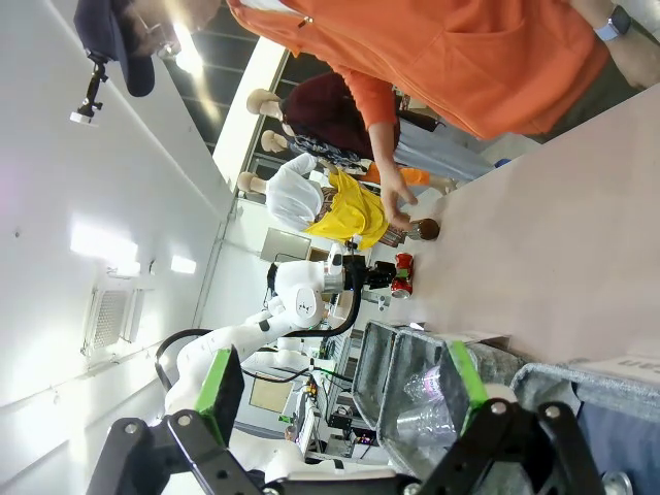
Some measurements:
(1) What's the straight distance from the surface at (66, 191) over to the surface at (501, 57)?
Solution: 2.272 metres
(2) What's the depth to the surface at (429, 253)?
Solution: 0.922 metres
(3) what depth is the surface at (163, 262) at
Solution: 3.618 metres
(4) What's the depth of the surface at (581, 22) in this frame?
Solution: 0.372 metres
(5) The surface at (66, 191) is how far from the camera?
Solution: 1.804 metres
(6) If you measured from the camera, how much farther would the surface at (423, 360) be than the surface at (580, 314)?
Solution: 0.309 metres
(7) Range to the surface at (501, 57)?
Solution: 0.462 metres
